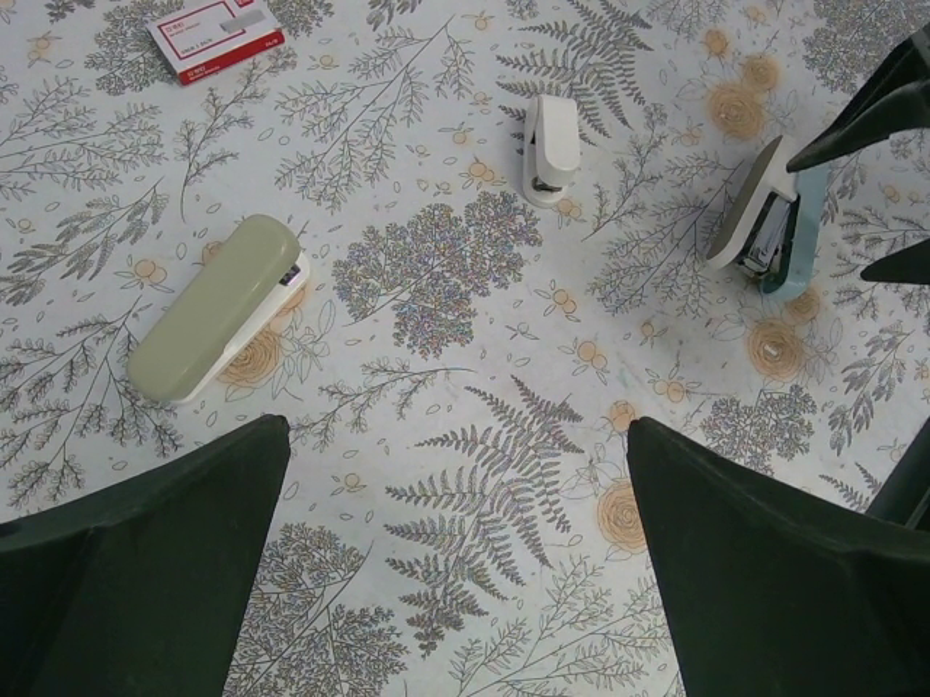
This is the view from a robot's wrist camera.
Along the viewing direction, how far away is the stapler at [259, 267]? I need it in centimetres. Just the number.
27.1
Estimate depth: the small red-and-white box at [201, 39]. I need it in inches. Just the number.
13.0
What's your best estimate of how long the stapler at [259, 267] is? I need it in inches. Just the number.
4.1
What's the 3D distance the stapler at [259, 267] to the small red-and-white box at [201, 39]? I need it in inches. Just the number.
6.6
